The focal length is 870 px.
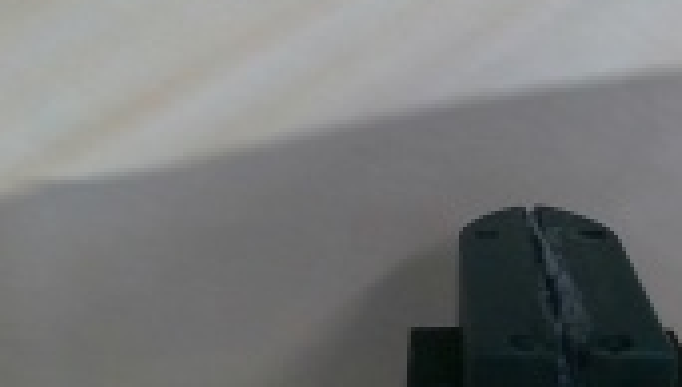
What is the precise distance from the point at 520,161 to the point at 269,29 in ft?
0.172

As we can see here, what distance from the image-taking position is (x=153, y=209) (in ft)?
0.480

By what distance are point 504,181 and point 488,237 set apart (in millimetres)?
37

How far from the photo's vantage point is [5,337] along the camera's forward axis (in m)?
0.139

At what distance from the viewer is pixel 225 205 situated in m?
0.145

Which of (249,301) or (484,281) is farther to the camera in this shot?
(249,301)

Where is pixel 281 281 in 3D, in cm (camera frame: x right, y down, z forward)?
(-0.9, 1.4, 13.7)

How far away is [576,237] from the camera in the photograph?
0.101 m

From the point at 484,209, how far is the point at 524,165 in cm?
1.1

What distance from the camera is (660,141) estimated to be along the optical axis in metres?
0.141

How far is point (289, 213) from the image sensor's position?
143mm

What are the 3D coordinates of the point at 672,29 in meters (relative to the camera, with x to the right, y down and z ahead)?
(0.060, -0.030, 0.151)

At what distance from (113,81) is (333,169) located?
44 mm

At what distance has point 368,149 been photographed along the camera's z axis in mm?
147

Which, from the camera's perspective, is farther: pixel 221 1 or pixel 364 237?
pixel 221 1

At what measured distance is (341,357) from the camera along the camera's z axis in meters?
0.130

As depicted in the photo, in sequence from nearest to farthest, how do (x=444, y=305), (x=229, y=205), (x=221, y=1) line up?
(x=444, y=305)
(x=229, y=205)
(x=221, y=1)

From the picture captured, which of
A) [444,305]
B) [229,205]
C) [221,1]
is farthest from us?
[221,1]

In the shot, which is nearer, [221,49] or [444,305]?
[444,305]

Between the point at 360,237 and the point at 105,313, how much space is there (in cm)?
4.1

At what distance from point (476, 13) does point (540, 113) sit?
24 millimetres

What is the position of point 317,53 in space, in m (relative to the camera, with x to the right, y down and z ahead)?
(-0.004, -0.025, 0.157)

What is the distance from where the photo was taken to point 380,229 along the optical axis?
13.9 centimetres
